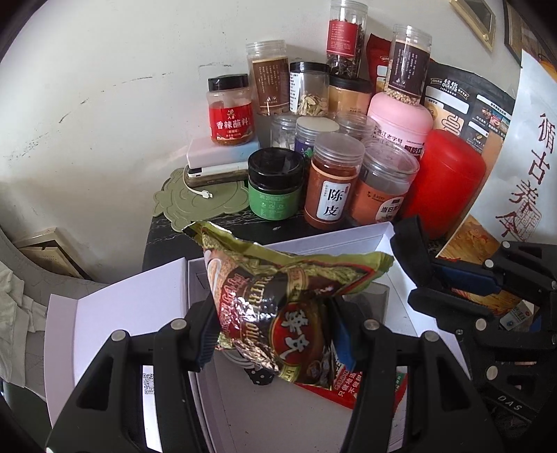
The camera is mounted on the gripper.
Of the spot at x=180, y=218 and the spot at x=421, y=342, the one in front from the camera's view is the spot at x=421, y=342.
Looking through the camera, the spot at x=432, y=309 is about 8.8 cm away.
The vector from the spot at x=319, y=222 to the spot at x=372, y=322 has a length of 21.1 cm.
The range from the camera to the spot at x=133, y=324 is 15.0 cm.
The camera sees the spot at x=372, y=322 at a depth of 7.7 cm.
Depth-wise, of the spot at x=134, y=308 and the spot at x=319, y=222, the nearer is the spot at x=134, y=308.
